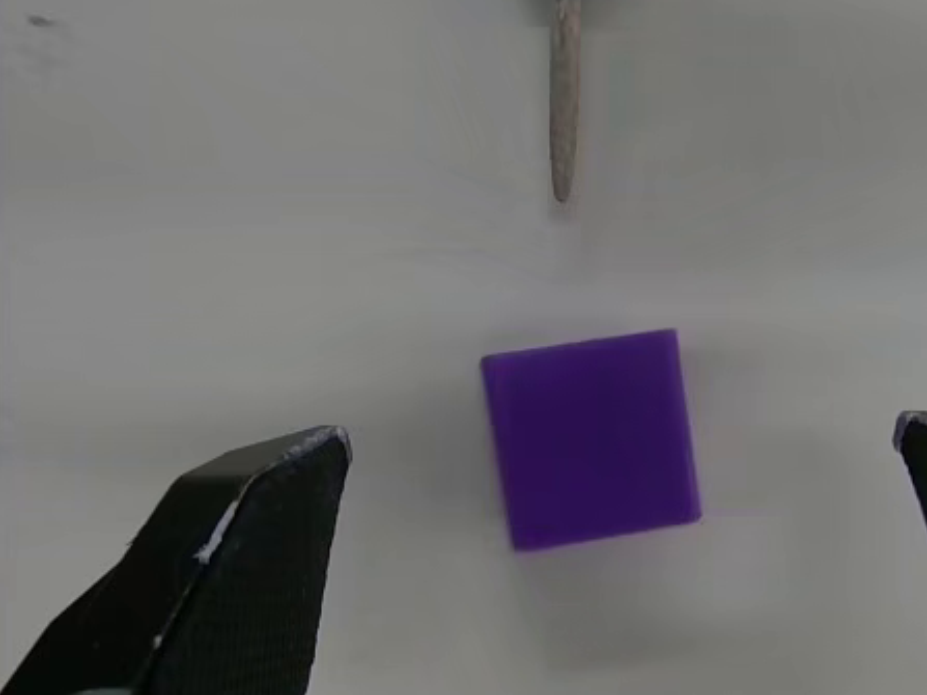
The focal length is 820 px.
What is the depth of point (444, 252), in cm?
13.6
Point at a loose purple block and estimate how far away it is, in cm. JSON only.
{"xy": [590, 436], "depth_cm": 11.8}
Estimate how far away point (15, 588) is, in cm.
12.7
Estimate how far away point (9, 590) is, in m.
0.127
